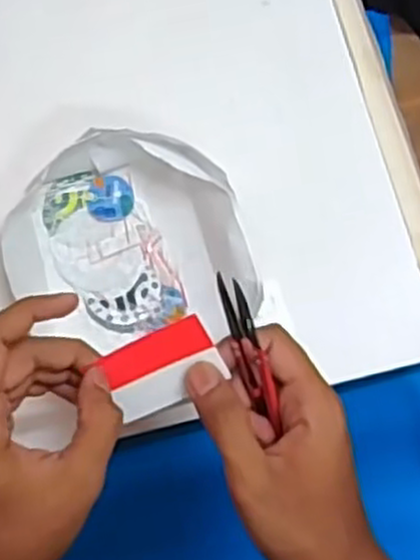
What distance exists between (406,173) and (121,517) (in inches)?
15.04

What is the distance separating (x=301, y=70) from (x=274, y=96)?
3.0 centimetres

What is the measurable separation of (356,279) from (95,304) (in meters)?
0.199

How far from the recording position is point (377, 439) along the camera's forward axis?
2.240 feet

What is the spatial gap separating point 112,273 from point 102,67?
0.171 metres

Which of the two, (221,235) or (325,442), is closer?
(325,442)

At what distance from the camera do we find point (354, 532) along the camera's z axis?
0.390 meters

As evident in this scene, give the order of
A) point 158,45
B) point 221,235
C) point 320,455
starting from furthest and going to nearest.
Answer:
point 158,45 → point 221,235 → point 320,455

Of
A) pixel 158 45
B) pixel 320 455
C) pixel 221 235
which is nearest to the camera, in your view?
pixel 320 455

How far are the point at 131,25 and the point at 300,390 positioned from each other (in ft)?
1.171

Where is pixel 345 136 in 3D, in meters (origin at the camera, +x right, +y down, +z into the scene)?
(0.104, -0.112, 0.614)

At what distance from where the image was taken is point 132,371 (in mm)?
403

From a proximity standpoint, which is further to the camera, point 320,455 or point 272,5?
point 272,5

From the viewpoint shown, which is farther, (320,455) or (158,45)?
(158,45)

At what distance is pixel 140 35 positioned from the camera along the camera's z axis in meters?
0.617

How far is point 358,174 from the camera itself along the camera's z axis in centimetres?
61.1

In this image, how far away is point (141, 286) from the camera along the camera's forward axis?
566 millimetres

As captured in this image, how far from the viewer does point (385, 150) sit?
0.613 m

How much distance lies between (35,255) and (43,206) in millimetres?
38

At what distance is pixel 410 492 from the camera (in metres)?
0.702

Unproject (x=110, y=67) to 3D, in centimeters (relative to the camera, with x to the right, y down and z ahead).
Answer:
(-8.0, -17.0, 61.0)

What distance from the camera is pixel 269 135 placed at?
2.015 ft

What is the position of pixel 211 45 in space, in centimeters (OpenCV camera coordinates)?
(0.0, -18.9, 62.1)
